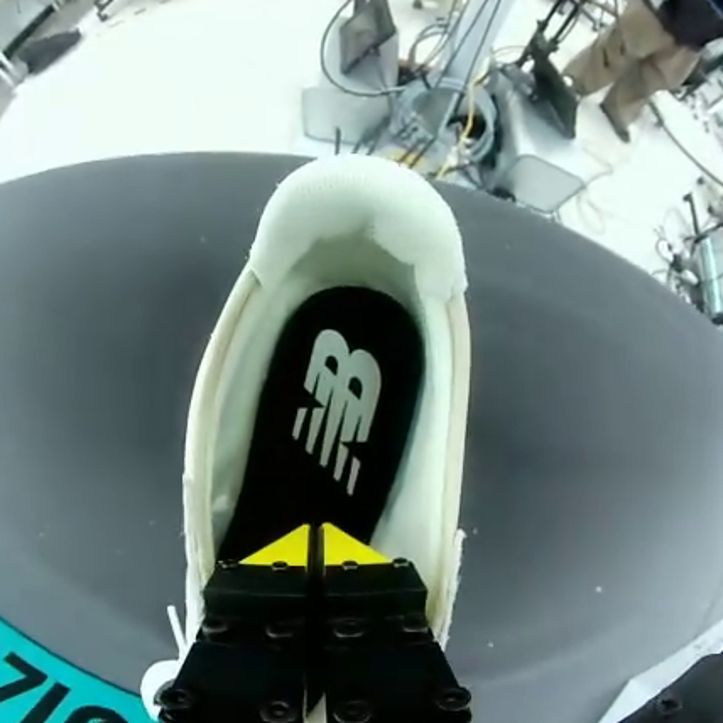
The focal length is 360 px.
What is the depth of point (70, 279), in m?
0.18
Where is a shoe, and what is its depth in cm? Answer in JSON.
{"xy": [326, 416], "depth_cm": 12.9}
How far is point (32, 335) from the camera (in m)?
0.18
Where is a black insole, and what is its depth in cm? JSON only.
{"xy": [345, 370], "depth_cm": 12.7}
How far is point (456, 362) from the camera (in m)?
0.09
